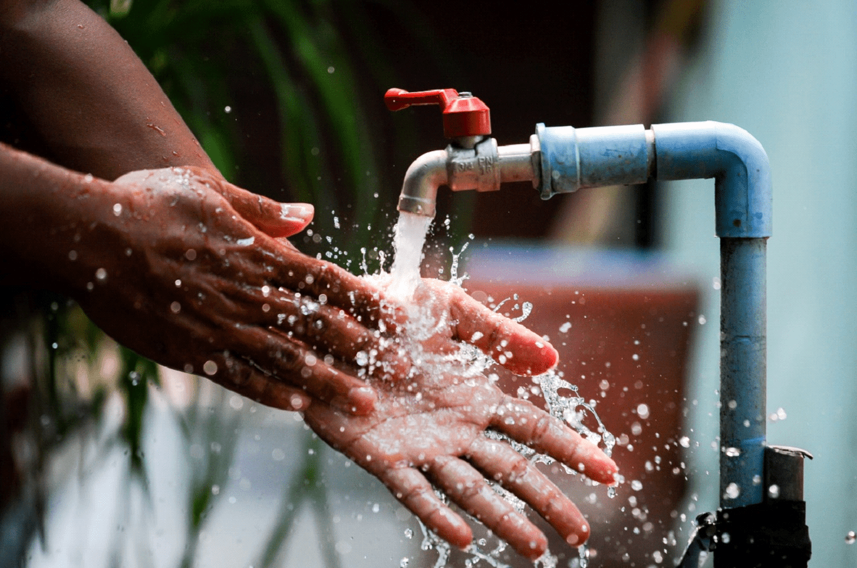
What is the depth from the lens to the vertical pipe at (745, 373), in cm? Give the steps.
Edge pixels: (743, 237), (742, 505)
True size parallel to the image plane: about 14.3 cm
Apparent size = sqrt((743 - 742)^2 + (505 - 237)^2) = 268 px
Focal length: about 4420 px
Depth = focal length * true size / apparent size = 4420 * 14.3 / 268 = 235.8 cm
